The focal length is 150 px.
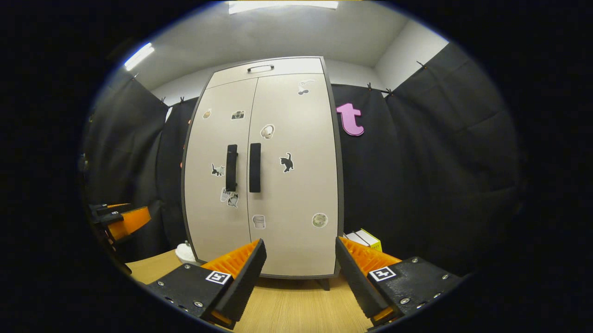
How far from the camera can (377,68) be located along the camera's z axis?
60.53 inches

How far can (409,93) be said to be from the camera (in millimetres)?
715

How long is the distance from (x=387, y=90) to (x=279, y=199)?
145.5 centimetres

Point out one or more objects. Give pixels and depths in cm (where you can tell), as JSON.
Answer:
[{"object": "wooden table", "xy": [296, 310]}, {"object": "pale shoe cabinet", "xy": [287, 185], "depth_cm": 41.0}]

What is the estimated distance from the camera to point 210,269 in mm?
73

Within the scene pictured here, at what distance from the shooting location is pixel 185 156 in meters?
0.434

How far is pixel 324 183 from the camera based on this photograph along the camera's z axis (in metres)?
0.407

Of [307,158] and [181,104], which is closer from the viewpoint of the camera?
[307,158]

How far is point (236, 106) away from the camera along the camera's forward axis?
0.461 m

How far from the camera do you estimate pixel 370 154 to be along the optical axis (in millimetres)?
902

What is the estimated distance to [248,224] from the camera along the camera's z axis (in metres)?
0.398

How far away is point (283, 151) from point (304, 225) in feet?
0.815

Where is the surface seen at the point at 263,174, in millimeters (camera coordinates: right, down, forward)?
(-96, 15, 416)

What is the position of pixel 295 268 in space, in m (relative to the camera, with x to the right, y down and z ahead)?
(-0.006, 0.357, 0.373)

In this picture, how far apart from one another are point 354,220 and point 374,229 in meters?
0.165

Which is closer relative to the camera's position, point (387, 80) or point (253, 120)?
point (253, 120)

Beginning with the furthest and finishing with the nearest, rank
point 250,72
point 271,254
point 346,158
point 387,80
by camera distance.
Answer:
point 387,80, point 346,158, point 250,72, point 271,254

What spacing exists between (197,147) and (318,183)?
44.1 cm
